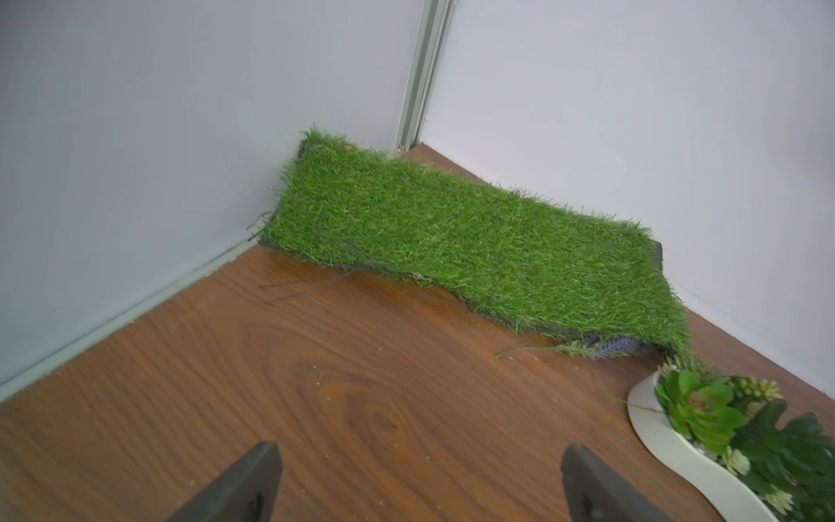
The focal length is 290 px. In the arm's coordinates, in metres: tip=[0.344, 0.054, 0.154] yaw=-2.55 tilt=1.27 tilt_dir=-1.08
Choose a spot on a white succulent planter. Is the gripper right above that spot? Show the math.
White succulent planter: pixel (735, 501)
Where the gripper would land: (350, 518)
Error right in the picture ~ 0.289 m
Error up in the picture ~ 0.016 m
Picture right, in the arm's axes = (cos(yaw), sin(yaw)) = (cos(-2.55), sin(-2.55)) = (-0.830, -0.558)
Picture up, in the arm's axes = (-sin(yaw), cos(yaw)) = (0.558, -0.830)
Move = error right * picture right + error up * picture up = 0.289 * (-0.830, -0.558) + 0.016 * (0.558, -0.830) = (-0.231, -0.175) m
Goal = tip + move = (0.344, 0.054) + (-0.231, -0.175) = (0.113, -0.121) m
Distance to move = sqrt((-0.231)**2 + (-0.175)**2) = 0.290 m
Lined up (within 0.02 m)? 0.290 >= 0.02, so no
